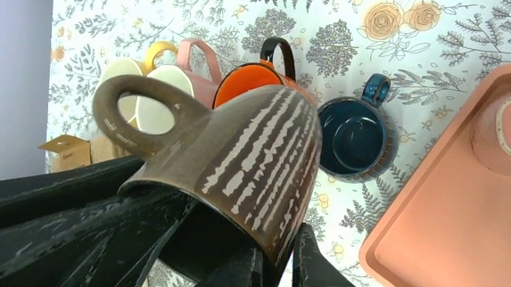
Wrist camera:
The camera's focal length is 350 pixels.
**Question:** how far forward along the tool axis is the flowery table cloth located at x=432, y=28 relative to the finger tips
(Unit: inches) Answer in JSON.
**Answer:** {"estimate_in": 10.3}

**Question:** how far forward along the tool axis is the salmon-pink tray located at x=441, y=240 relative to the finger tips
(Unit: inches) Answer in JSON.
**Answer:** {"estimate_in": 3.7}

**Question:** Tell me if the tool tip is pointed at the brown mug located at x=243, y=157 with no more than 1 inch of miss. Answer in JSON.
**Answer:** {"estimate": false}

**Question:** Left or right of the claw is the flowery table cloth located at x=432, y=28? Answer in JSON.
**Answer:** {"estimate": "right"}

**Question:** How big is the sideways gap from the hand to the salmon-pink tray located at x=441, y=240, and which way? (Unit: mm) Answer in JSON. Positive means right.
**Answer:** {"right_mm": 157}

